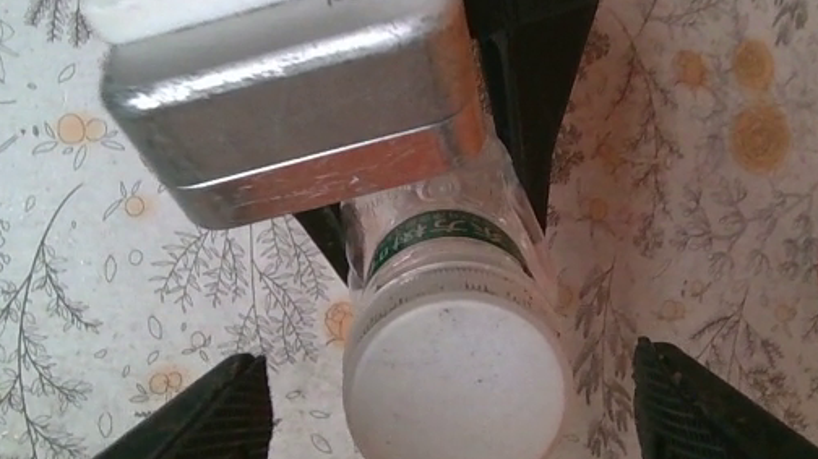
In the wrist cam view, is the white cap located at (456, 385) up or down from where the gripper points, and by how much?
Answer:
5 mm down relative to the gripper axis.
How much further along its pointing direction must the tool tip go to reach the level of the floral cloth located at (766, 85)?
Answer:
Approx. 259 mm.
How far do I shift left or right to line up with the floral cloth located at (766, 85)?
Answer:
Best guess: 178 mm right.
